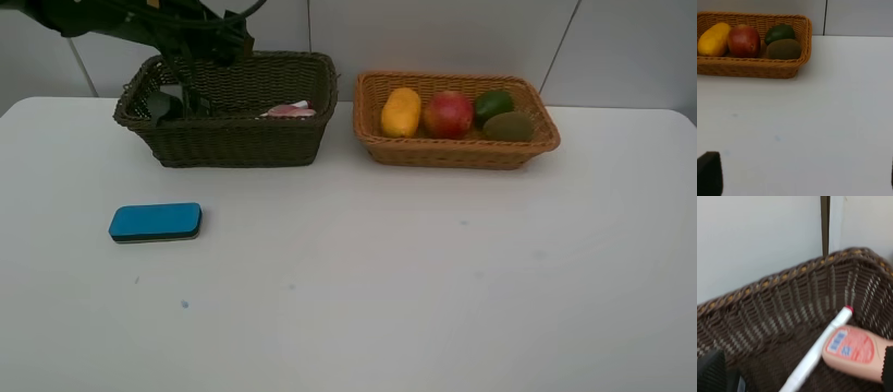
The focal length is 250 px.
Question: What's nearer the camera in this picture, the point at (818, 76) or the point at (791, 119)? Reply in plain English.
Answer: That's the point at (791, 119).

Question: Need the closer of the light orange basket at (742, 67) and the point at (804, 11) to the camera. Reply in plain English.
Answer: The light orange basket at (742, 67) is closer to the camera.

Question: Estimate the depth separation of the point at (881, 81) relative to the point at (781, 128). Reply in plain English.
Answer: Estimated 90 millimetres.

